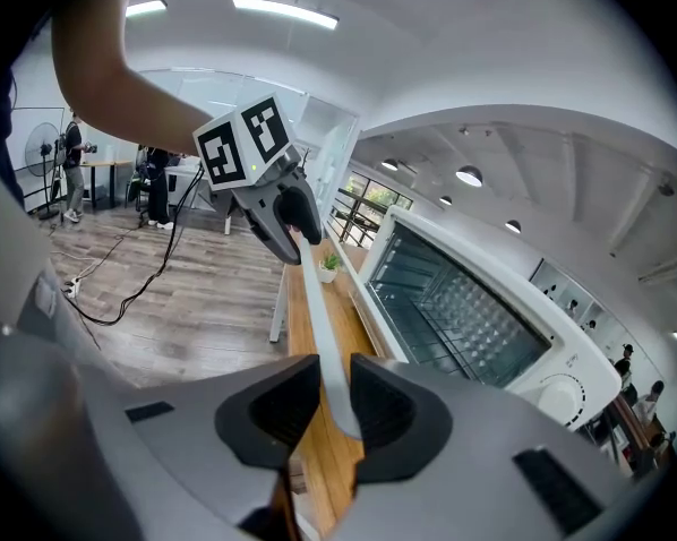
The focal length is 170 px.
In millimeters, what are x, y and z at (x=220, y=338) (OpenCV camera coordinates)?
(-754, 436, 916)

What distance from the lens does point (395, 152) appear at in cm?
433.7

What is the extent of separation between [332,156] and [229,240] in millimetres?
2582

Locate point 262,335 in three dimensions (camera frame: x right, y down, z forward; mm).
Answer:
(-527, 450, 1078)

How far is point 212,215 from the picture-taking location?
89.97 inches

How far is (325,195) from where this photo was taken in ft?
10.479

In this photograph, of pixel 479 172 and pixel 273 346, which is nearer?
pixel 273 346

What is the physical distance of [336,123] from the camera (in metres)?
2.819

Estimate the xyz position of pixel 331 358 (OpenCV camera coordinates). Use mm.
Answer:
(-5, 63, 114)

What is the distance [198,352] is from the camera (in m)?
0.777

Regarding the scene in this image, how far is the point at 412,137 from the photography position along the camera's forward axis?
3472 mm

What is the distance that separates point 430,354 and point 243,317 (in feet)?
3.980

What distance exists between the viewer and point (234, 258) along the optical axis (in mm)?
1658

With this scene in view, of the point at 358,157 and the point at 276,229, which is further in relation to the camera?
the point at 358,157

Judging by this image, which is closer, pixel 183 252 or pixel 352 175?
pixel 183 252

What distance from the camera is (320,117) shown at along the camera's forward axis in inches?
106.98

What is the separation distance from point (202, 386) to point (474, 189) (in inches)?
247.71

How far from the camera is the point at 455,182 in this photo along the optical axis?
4.389 meters

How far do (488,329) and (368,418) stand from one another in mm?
409

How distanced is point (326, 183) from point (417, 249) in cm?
331.9

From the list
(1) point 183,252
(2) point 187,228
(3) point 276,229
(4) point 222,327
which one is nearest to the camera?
(3) point 276,229

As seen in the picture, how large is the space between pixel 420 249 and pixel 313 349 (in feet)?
1.059

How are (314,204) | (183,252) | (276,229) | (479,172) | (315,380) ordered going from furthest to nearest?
(479,172) → (183,252) → (314,204) → (276,229) → (315,380)
